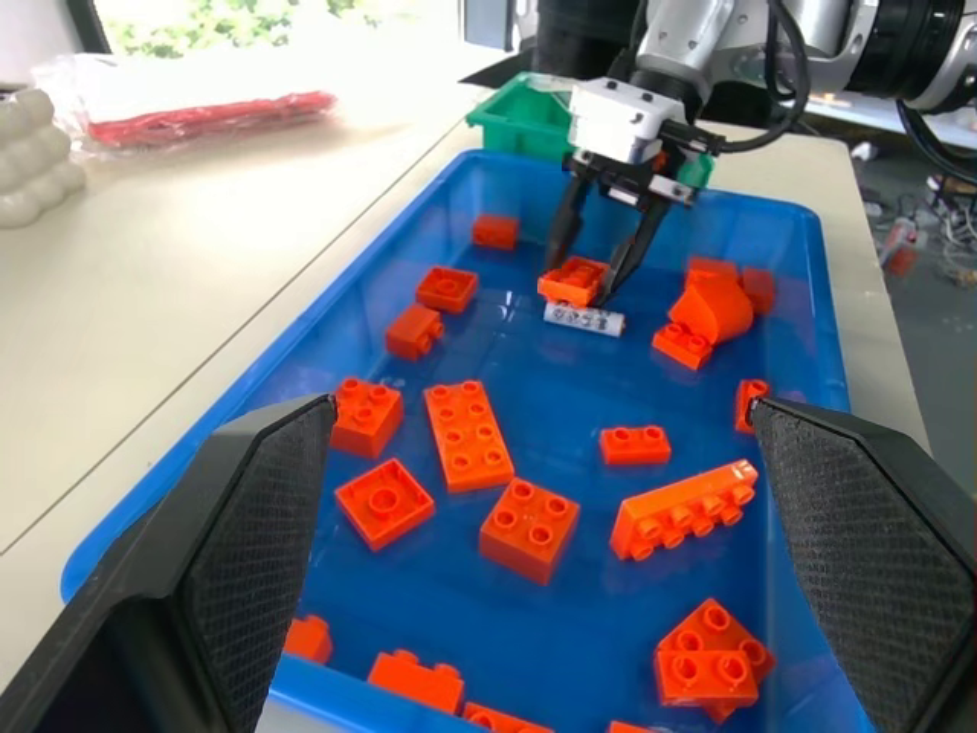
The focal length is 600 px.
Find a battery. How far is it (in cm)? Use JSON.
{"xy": [583, 319], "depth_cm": 33.7}
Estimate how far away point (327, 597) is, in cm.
21.7
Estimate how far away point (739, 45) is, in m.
0.309
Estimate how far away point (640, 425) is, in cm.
29.0
